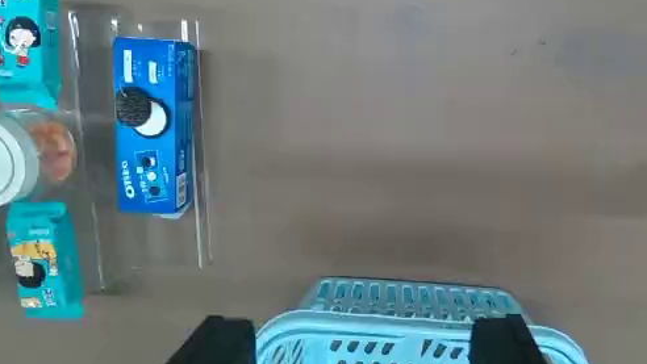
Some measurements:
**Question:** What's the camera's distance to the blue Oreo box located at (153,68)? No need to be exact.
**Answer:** 49 centimetres.

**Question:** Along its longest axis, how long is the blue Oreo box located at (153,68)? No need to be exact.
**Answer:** 17 centimetres.

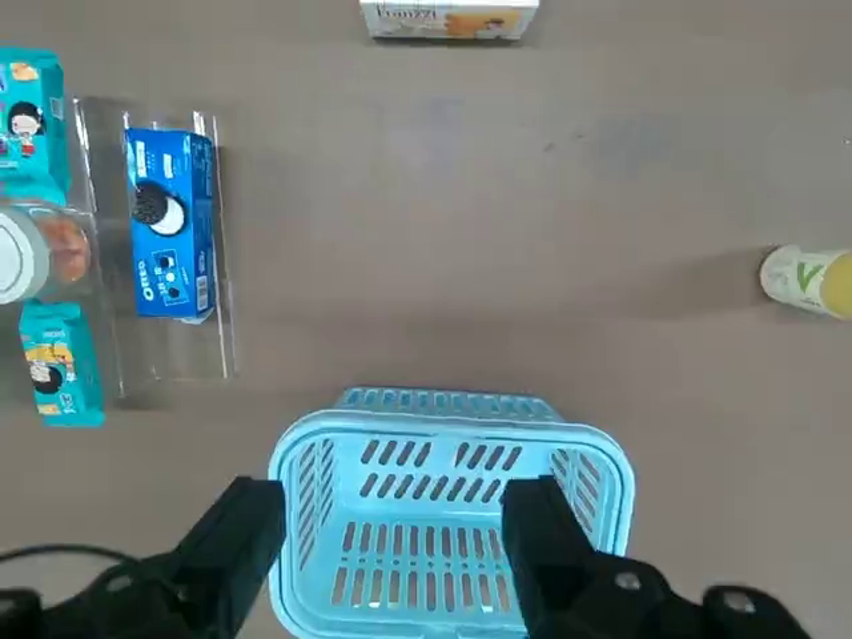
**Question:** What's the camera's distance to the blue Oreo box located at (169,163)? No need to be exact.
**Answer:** 47 centimetres.

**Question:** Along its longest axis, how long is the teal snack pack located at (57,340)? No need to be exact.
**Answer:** 12 centimetres.

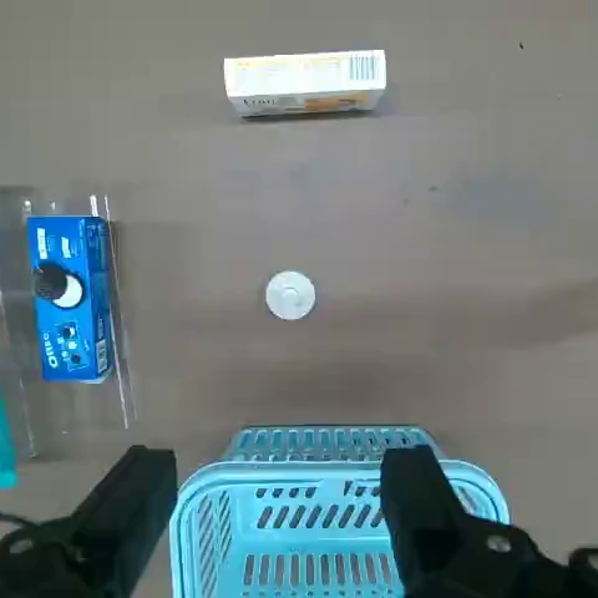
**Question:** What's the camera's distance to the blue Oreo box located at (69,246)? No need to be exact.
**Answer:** 50 centimetres.

